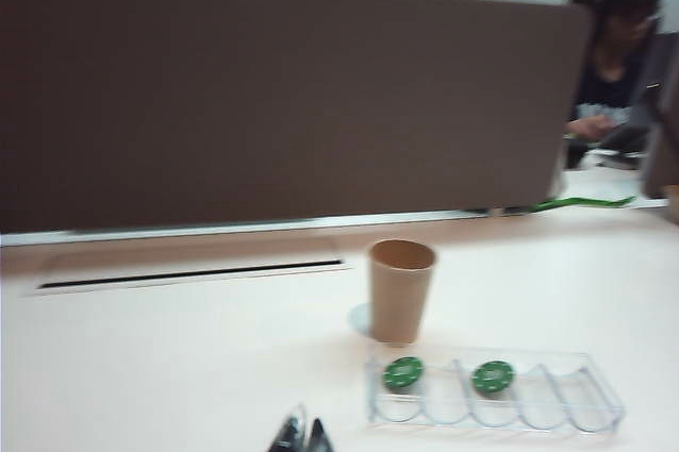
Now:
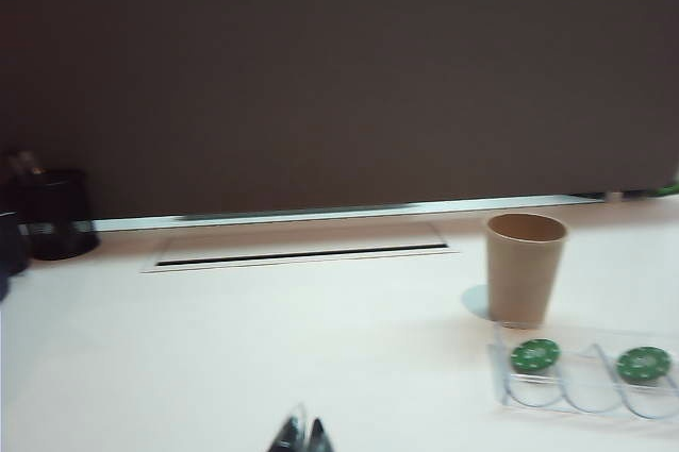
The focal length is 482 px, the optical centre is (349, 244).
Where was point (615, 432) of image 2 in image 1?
[462, 441]
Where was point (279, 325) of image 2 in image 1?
[167, 351]
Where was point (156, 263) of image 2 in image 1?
[41, 284]
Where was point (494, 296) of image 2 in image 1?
[375, 315]
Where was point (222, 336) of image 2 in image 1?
[107, 365]
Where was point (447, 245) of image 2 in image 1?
[341, 261]
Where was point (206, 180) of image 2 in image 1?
[97, 195]
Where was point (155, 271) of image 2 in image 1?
[38, 294]
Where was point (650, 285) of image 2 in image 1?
[512, 300]
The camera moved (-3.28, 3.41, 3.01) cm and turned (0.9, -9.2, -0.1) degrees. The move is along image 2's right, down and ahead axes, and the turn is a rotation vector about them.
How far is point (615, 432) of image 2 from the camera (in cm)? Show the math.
In image 1: (462, 441)
Lens distortion: small
Without the rotation = (462, 441) rotated by (-0.9, 9.2, 0.1) degrees = (548, 461)
Parallax in x = 548 - 615 = -67 px
Pixels from centre = 548 - 349 = 199 px
Depth = (focal length · move right - pixels from centre · move ahead) / parallax = (482 · (-3.28) - 199 · 3.01) / (-67) = (-1580.96 - 598.99) / (-67) = -2179.95 / (-67) = 32.5 cm
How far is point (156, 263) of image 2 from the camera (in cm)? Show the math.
In image 1: (41, 284)
Lens distortion: small
Without the rotation = (41, 284) rotated by (-0.9, 9.2, 0.1) degrees = (140, 288)
Parallax in y = 288 - 263 = 25 px
Pixels from centre = 288 - 244 = 44 px
Depth = (focal length · move down - pixels from centre · move ahead) / parallax = (482 · 3.41 - 44 · 3.01) / 25 = (1643.62 - 132.44) / 25 = 1511.18 / 25 = 60.4 cm
